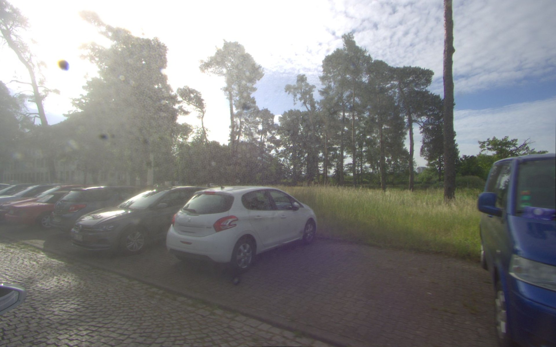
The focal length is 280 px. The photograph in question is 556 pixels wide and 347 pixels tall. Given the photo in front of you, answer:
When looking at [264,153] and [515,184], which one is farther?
[264,153]

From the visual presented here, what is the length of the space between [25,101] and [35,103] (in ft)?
11.4

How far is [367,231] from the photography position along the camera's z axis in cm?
752

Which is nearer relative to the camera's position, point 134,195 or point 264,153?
point 134,195

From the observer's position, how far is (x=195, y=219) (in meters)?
5.00

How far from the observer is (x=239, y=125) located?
6682cm

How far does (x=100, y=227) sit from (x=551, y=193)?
771 centimetres

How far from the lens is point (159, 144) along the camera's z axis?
3444 centimetres

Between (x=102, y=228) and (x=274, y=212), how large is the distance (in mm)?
3734

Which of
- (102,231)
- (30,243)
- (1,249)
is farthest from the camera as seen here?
(30,243)

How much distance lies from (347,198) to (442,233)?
17.4 ft

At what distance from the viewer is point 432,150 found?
41.1 m

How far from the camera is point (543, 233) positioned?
7.83ft

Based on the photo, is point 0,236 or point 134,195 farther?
point 0,236

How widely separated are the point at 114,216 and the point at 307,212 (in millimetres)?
4398

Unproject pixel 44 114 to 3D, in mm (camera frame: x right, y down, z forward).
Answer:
(-26432, -6987, 32076)

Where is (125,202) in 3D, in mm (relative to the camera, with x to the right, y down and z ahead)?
(-4057, 615, 7553)

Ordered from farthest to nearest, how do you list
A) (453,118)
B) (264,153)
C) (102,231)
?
(264,153), (453,118), (102,231)

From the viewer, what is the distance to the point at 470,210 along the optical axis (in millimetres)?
7616

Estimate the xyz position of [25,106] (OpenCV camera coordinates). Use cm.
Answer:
(-2859, -791, 3219)

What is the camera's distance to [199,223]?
4942 millimetres

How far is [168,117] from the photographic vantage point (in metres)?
22.0

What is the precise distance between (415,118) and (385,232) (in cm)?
4538
